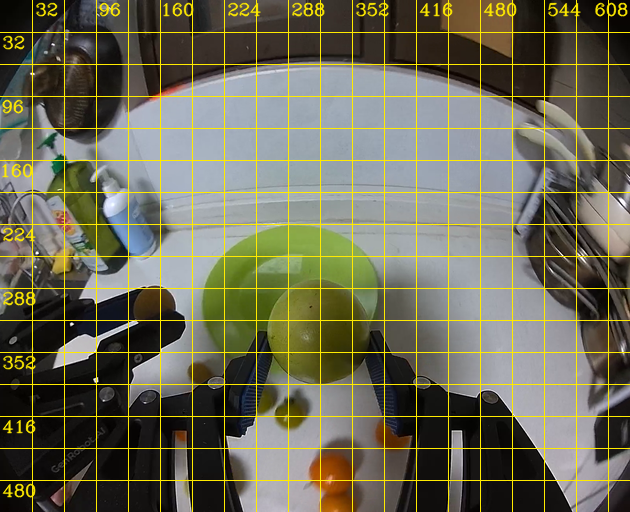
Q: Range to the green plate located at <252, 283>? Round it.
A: ~31 cm.
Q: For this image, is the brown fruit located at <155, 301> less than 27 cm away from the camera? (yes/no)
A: Yes.
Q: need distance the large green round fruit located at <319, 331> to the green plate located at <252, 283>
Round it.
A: ~24 cm.
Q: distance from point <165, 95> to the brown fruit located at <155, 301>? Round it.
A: ~32 cm.
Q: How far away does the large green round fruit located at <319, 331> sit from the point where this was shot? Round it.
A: ~9 cm.
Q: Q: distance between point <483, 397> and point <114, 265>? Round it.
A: ~52 cm.
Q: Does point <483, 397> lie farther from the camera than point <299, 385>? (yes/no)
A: No.
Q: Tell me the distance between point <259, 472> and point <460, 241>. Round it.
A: ~44 cm.
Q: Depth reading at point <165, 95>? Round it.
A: ~23 cm.
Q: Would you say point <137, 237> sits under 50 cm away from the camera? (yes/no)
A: Yes.
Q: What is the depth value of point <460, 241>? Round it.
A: ~37 cm.
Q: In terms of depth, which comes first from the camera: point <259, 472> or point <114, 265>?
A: Point <259, 472>.
